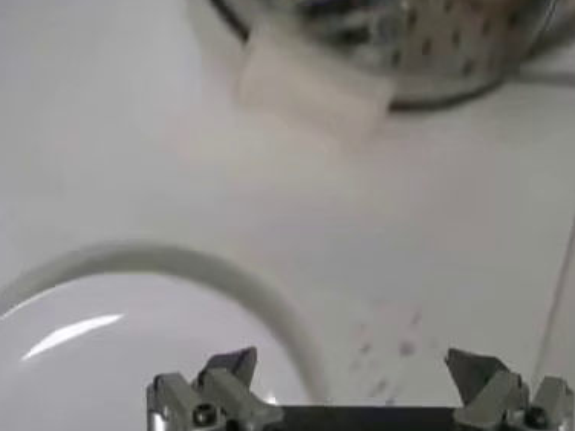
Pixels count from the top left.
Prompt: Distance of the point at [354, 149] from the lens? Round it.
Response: 0.48 meters.

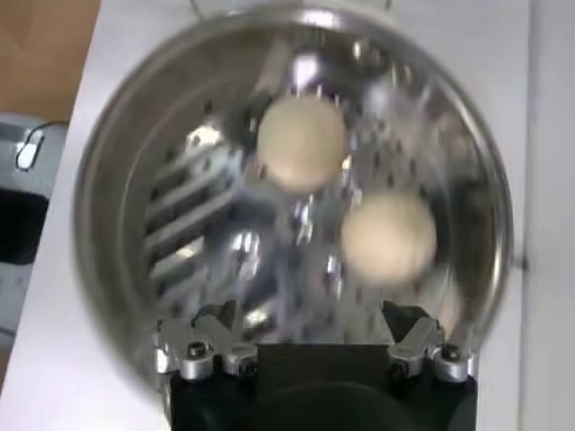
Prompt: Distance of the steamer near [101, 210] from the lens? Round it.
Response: 0.28 meters.

